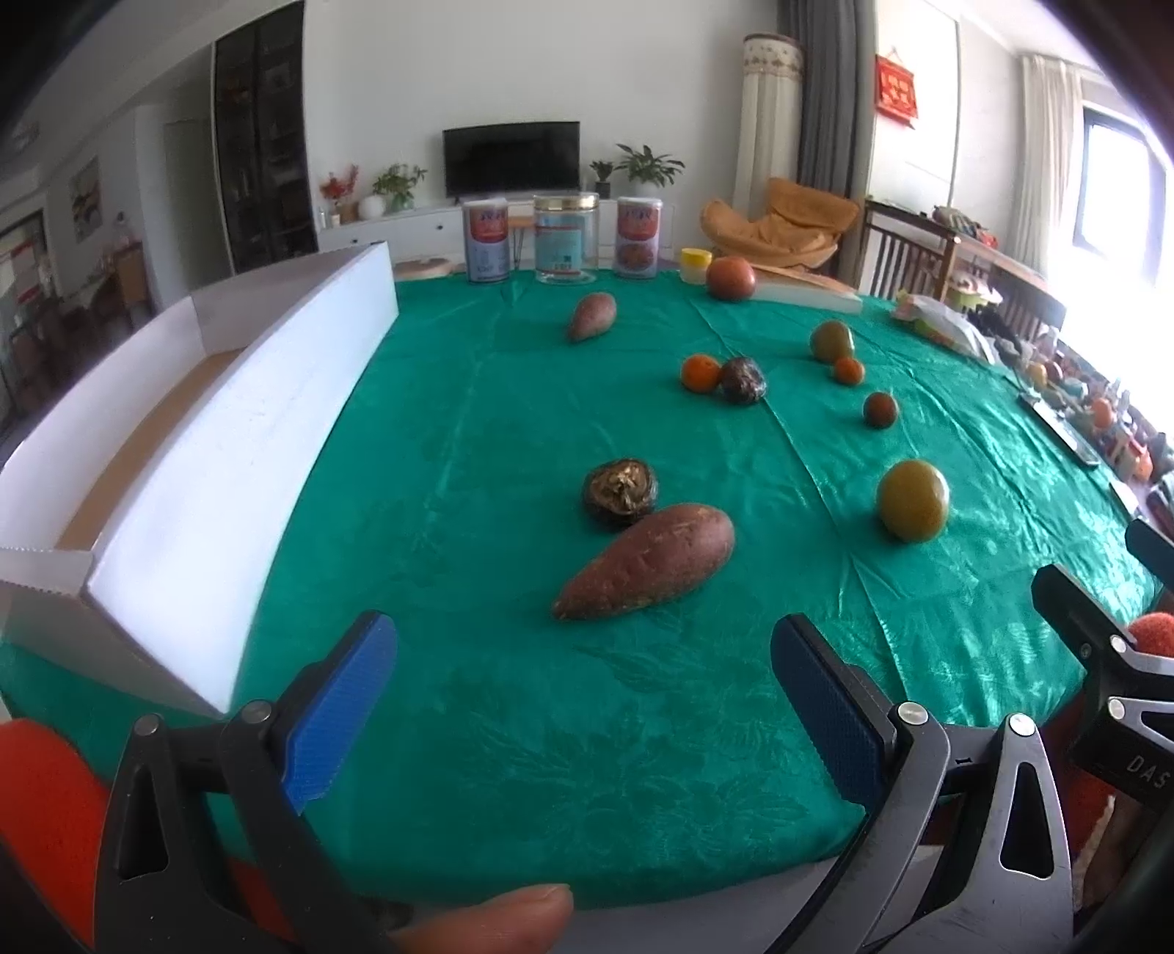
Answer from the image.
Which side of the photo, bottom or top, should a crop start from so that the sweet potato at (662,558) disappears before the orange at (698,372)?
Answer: bottom
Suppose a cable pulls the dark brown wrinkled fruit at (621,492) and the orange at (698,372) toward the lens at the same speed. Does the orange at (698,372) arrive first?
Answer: no
